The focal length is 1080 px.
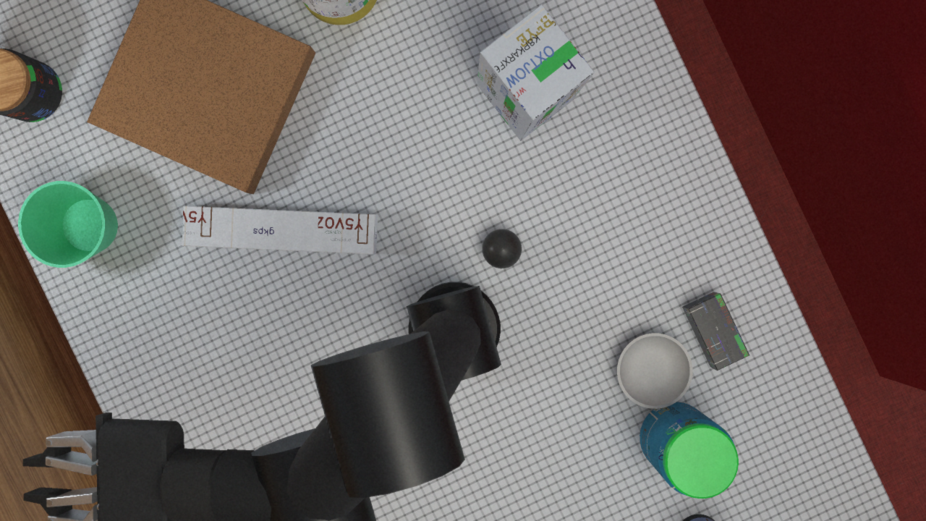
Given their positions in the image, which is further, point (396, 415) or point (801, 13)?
point (801, 13)

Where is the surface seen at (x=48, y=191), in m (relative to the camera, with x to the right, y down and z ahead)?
(-0.426, -0.071, 1.104)

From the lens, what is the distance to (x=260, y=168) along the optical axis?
3.762 ft

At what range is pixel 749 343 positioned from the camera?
1176 mm

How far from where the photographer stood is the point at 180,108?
112.8cm

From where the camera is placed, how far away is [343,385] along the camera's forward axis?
2.047 ft

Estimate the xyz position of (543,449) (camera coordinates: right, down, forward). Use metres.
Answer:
(0.088, 0.207, 1.178)

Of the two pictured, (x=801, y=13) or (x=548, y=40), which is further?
(x=801, y=13)

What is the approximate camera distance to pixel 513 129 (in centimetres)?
115.4

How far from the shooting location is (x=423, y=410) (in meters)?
0.627

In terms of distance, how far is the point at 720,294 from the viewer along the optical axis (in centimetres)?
114.2

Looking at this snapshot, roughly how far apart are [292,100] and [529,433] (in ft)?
1.453

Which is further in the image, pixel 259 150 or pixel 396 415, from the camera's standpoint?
pixel 259 150

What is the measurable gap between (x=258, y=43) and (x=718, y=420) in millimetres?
639

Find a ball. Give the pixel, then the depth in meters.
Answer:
[501,248], 1.131 meters

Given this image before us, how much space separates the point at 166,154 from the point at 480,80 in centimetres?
33.9

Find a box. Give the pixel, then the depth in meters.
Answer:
[279,230], 1.139 meters

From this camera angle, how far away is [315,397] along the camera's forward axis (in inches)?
46.35

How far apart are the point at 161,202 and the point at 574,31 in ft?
1.596
